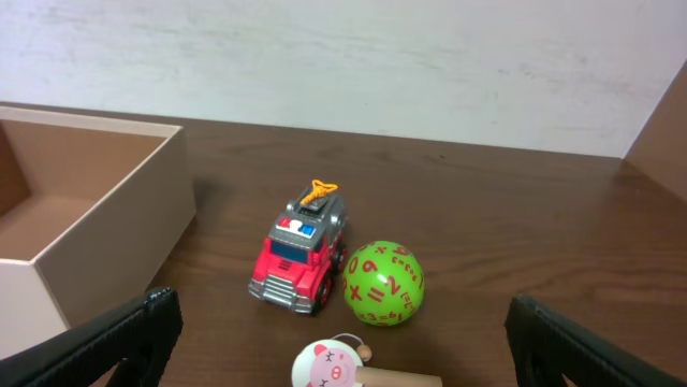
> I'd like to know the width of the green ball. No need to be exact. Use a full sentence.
In reality, the green ball is 62 mm wide.
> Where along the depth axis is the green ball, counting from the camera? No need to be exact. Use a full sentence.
The camera is separated from the green ball by 252 mm.
